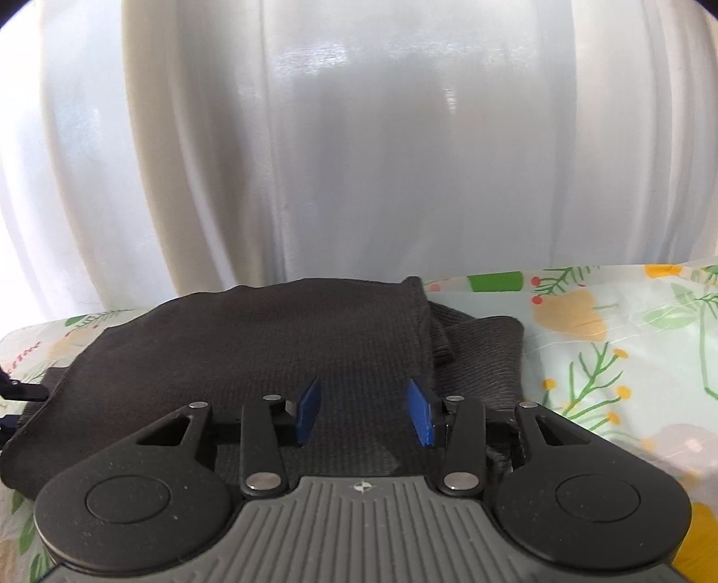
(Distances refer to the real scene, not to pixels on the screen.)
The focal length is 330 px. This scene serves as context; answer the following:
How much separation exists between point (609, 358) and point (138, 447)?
266 mm

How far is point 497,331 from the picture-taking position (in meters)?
0.221

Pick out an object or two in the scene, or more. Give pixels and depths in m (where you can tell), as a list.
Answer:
- dark grey ribbed garment (251, 341)
- floral tablecloth (628, 341): 0.202 m

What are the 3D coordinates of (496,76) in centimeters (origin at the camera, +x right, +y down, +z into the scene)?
(14.2, -23.8, 27.3)

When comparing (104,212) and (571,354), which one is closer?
(571,354)

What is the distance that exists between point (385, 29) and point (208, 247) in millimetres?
314

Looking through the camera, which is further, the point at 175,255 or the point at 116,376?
the point at 175,255

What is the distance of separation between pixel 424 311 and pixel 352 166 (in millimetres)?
183

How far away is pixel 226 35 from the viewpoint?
246 mm

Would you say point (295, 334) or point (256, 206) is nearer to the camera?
point (295, 334)

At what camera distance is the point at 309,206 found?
0.357 meters

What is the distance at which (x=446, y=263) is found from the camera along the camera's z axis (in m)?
0.389

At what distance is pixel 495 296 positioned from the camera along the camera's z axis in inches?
11.51

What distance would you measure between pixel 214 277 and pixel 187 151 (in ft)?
0.518

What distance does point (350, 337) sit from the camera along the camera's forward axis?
23.1cm

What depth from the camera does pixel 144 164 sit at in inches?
11.45

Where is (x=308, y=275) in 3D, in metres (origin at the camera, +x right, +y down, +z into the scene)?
(-0.064, -0.033, 0.399)

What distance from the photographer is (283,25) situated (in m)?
0.248
